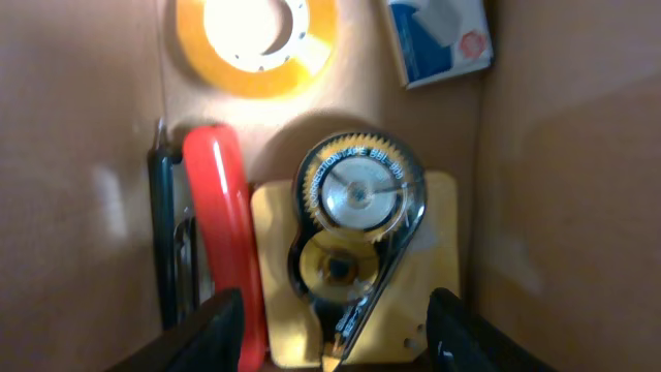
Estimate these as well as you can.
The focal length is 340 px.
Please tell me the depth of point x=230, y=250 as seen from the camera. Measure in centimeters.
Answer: 13
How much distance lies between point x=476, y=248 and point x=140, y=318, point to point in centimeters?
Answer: 13
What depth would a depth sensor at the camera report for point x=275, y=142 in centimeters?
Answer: 14
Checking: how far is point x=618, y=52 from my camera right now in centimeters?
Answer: 7
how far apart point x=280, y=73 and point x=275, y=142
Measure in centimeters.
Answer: 3
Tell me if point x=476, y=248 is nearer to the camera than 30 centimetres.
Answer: yes
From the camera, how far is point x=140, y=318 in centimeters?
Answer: 12
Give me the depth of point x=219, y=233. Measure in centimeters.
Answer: 13
